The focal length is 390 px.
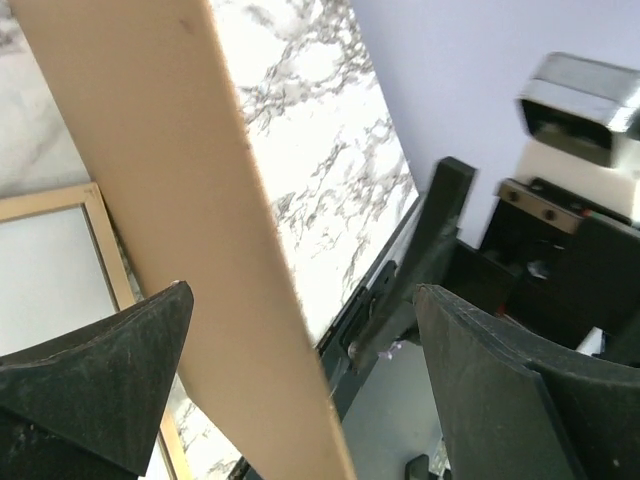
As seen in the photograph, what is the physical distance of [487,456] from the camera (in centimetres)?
8.8

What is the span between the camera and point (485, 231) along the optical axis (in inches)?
8.97

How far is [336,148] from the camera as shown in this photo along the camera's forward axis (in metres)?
0.615

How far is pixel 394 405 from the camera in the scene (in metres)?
0.764

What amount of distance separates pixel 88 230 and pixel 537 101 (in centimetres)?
36.3

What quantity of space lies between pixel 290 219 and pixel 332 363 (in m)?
0.245

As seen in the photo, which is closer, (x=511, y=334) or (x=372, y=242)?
(x=511, y=334)

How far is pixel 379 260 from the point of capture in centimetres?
71.8

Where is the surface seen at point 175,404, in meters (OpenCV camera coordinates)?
(-0.161, 0.174, 0.425)

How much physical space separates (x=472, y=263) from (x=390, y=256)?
0.523 metres

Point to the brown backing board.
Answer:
(201,200)

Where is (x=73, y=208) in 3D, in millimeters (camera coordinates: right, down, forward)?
(-221, -32, 344)

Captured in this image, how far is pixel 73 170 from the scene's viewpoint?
0.344 meters

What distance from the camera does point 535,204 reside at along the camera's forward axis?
19.5 cm

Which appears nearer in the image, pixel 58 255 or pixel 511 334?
pixel 511 334

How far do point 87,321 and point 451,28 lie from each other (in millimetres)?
636

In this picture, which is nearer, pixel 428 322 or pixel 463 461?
pixel 463 461

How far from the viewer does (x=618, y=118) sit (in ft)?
0.456
